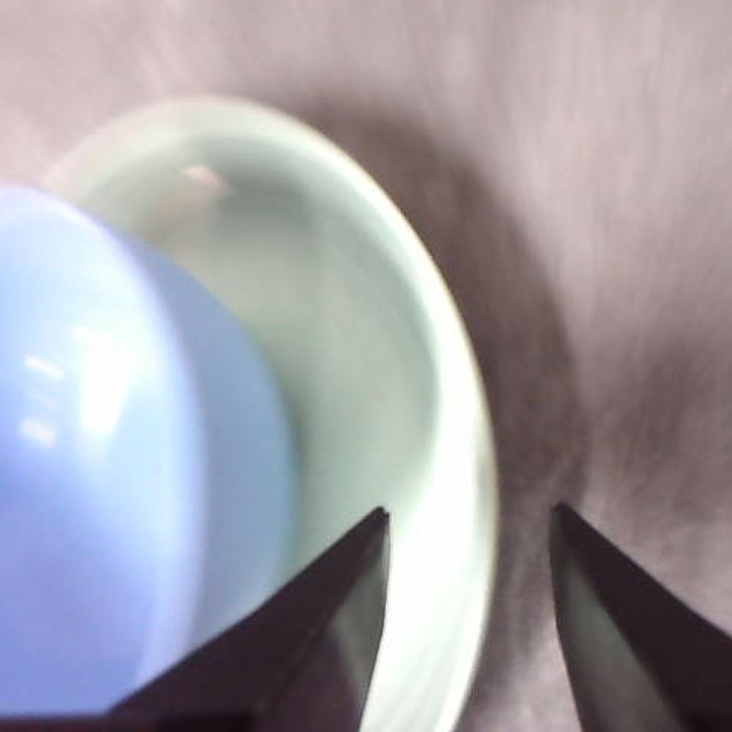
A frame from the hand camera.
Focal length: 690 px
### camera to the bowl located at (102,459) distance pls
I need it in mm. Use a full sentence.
Seen from the camera, the bowl located at (102,459) lies at a depth of 192 millimeters.

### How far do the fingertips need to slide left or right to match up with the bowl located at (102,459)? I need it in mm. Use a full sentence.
The off-center distance of the bowl located at (102,459) from the gripper centerline is 102 millimeters left.

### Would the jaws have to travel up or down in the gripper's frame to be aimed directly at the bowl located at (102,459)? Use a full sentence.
In the tool frame, pointing straight at the bowl located at (102,459) requires the gripper to move down.

